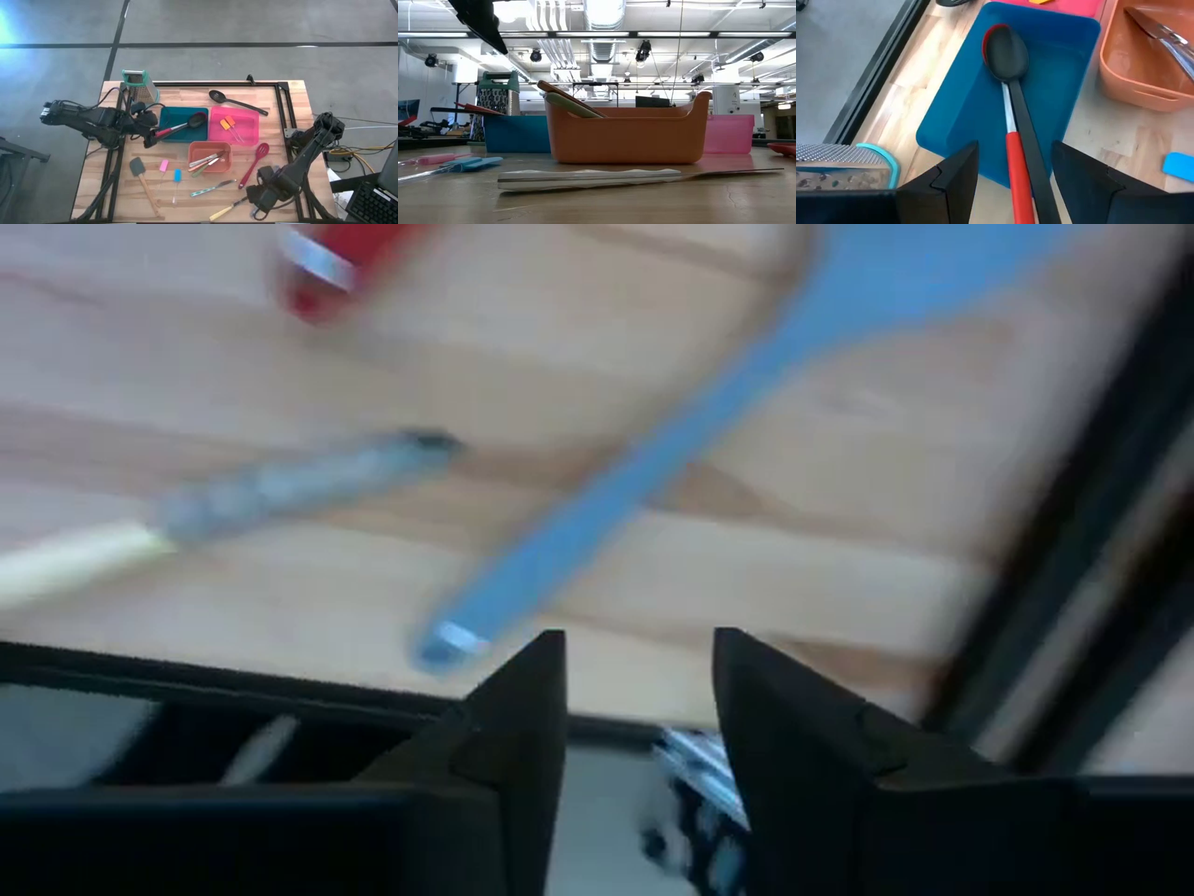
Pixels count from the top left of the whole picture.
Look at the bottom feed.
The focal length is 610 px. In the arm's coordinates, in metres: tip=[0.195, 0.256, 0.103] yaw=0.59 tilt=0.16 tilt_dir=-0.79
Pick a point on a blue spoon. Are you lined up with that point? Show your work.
Blue spoon: at (748, 392)
Spot straight below the gripper: (616, 447)
Gap right in the picture: about 0.042 m
Gap up in the picture: about 0.019 m
Picture right, in the arm's axes = (cos(yaw), sin(yaw)) = (cos(0.59), sin(0.59)) = (0.831, 0.556)
Picture up, in the arm's axes = (-sin(yaw), cos(yaw)) = (-0.556, 0.831)
Move = gap right * picture right + gap up * picture up = 0.042 * (0.831, 0.556) + 0.019 * (-0.556, 0.831) = (0.024, 0.039) m
New position = tip + move = (0.195, 0.256) + (0.024, 0.039) = (0.219, 0.295) m
Length of the move = sqrt(0.024^2 + 0.039^2) = 0.046 m
Lined up (within 0.02 m)? 0.046 >= 0.02, so no
